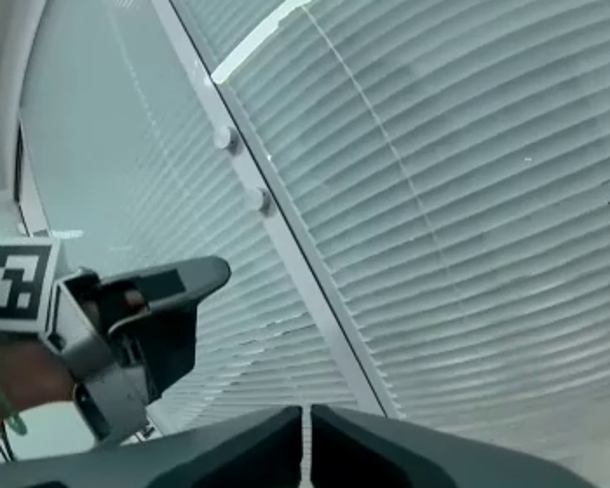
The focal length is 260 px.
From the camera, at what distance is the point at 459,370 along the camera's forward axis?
0.303 meters

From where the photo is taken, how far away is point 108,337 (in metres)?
0.138

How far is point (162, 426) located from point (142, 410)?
1163 millimetres

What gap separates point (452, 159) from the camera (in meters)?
0.264

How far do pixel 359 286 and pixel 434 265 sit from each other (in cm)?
10.2

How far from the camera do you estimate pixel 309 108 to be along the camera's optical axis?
32.6cm

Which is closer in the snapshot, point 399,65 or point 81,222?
point 399,65

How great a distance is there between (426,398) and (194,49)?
63.2cm

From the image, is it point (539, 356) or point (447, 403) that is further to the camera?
point (447, 403)

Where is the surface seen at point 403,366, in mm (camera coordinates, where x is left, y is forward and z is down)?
(-145, 342, 175)

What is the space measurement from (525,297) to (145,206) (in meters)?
0.690

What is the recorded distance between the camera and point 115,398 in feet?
0.433

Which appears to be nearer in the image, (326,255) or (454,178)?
(454,178)

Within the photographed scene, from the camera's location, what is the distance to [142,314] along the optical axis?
0.528ft

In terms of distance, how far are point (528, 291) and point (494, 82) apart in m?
0.232

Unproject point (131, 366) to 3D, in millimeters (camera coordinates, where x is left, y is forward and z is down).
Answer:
(119, 148, 81)

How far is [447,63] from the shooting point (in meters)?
0.242

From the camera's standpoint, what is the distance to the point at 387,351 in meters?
0.349

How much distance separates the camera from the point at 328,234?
0.353 meters

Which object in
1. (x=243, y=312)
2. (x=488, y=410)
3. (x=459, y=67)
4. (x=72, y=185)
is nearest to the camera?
(x=459, y=67)

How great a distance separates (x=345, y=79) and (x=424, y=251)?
0.227 m

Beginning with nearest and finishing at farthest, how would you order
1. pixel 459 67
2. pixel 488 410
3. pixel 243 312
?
pixel 459 67, pixel 488 410, pixel 243 312

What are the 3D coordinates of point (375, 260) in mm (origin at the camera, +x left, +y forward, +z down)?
(-90, 331, 20)
